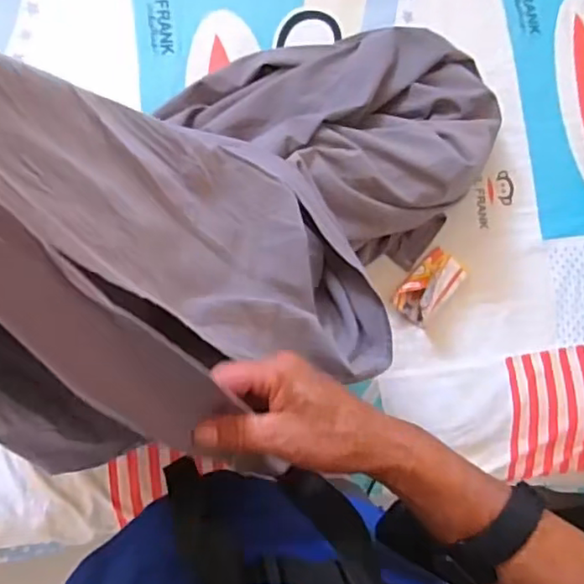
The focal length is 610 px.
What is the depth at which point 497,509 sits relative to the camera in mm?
372

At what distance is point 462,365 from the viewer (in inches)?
35.68

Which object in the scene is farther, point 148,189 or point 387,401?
point 387,401

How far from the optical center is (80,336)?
28.6cm

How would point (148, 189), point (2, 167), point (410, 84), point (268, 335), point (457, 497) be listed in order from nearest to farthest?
point (2, 167) < point (457, 497) < point (148, 189) < point (268, 335) < point (410, 84)

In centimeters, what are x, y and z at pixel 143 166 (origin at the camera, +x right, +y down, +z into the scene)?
(-11.0, -9.2, 45.7)

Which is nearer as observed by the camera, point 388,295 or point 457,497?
point 457,497

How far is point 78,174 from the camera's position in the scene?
34.8cm

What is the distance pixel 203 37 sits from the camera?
955 mm

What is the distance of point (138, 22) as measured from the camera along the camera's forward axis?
0.948 m

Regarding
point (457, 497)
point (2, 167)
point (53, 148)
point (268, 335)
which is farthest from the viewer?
point (268, 335)

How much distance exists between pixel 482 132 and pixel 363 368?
43.5 cm

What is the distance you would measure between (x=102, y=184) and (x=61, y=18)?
0.704 meters

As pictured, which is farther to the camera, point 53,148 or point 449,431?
point 449,431

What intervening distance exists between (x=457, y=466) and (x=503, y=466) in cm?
59.7

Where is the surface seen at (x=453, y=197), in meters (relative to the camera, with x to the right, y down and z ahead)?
(0.223, -0.129, 0.845)

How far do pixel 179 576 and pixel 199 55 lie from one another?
78.4 centimetres

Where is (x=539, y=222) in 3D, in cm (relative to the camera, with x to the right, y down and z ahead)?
(38.5, -10.6, 95.1)

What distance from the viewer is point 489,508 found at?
1.221 feet

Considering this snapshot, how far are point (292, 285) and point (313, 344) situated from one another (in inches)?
2.70

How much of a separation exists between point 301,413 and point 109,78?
2.447 feet

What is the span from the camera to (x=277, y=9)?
0.977 metres

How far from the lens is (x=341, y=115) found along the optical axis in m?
0.838
